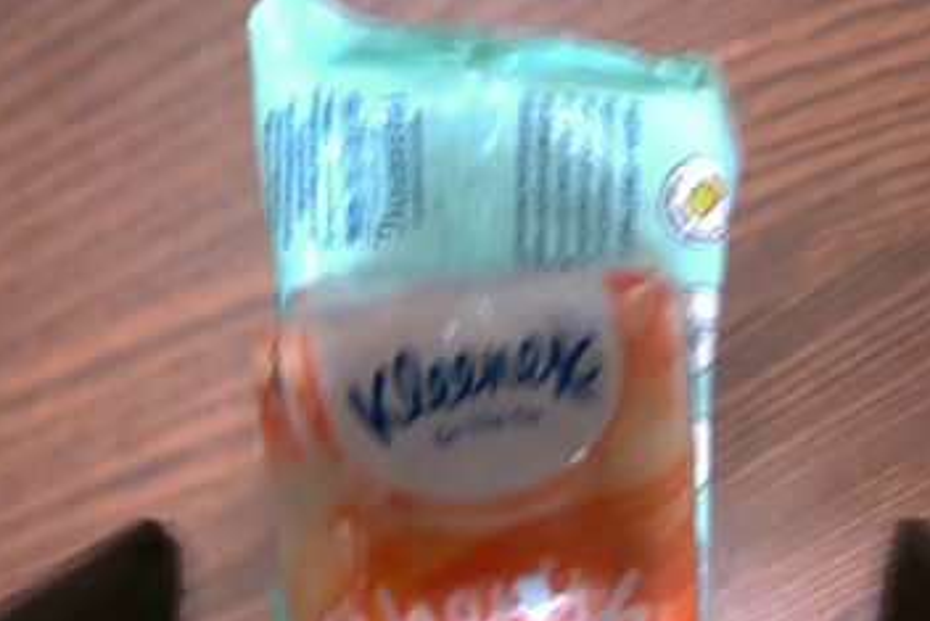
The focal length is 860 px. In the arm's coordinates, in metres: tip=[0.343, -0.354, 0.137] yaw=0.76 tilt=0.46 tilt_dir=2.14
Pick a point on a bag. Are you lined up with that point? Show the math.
Bag: at (498, 170)
Going straight down, the gripper lands at: (507, 545)
Offset right in the image ≈ 0.000 m
Offset up in the image ≈ 0.047 m
Image right, in the arm's axes = (cos(yaw), sin(yaw)) = (cos(0.76), sin(0.76)) = (0.725, 0.689)
Image up, in the arm's axes = (-sin(yaw), cos(yaw)) = (-0.689, 0.725)
Move = offset right · image right + offset up · image up = 0.000 · (0.725, 0.689) + 0.047 · (-0.689, 0.725) = (-0.032, 0.034) m
New position = tip + move = (0.343, -0.354) + (-0.032, 0.034) = (0.311, -0.320) m
Distance to move = √((-0.032)² + 0.034²) = 0.047 m
Lined up (within 0.02 m)? 0.047 ≥ 0.02, so no
